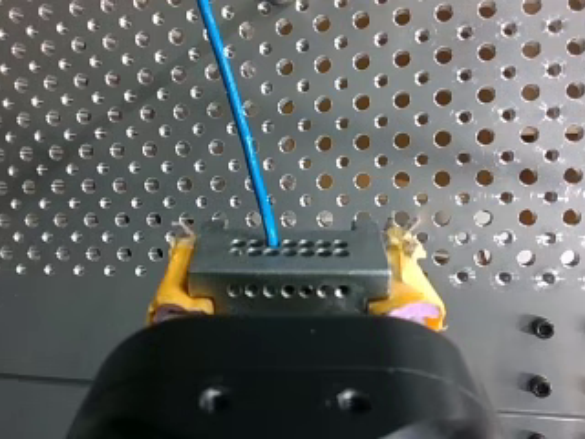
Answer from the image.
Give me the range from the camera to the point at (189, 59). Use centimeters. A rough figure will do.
approximately 30 centimetres
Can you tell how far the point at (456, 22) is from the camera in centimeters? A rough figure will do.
approximately 27 centimetres
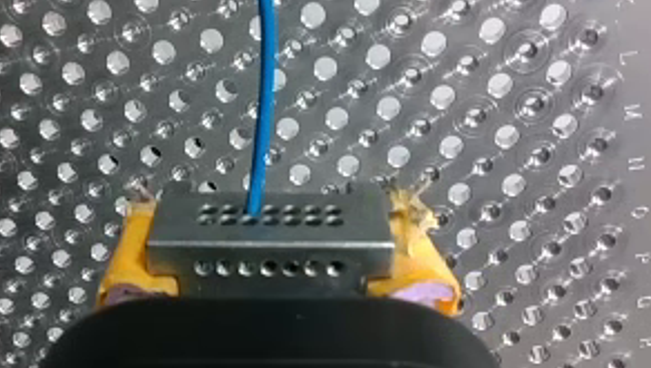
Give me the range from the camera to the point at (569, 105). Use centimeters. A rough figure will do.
approximately 25 centimetres
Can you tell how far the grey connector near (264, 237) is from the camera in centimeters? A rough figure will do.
approximately 12 centimetres
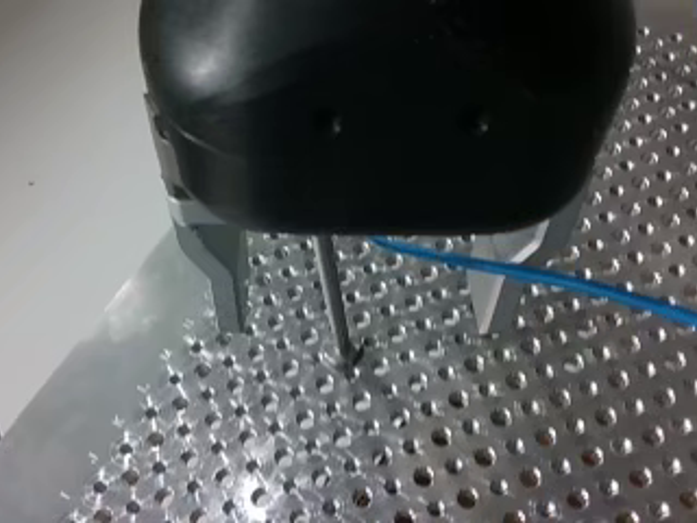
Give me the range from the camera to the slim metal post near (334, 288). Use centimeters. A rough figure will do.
approximately 28 centimetres
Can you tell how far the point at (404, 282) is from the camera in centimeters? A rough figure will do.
approximately 35 centimetres
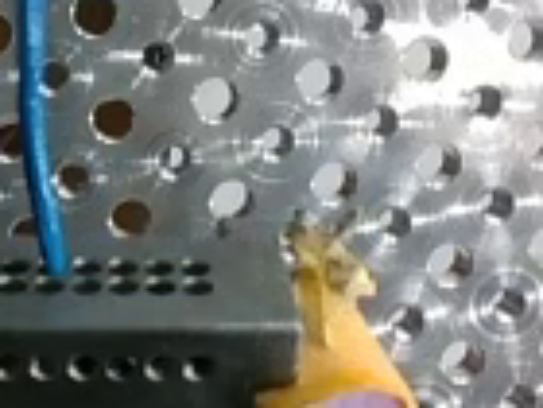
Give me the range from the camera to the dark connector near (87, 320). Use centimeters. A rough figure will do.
approximately 12 centimetres
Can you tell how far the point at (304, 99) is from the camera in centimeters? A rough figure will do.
approximately 23 centimetres
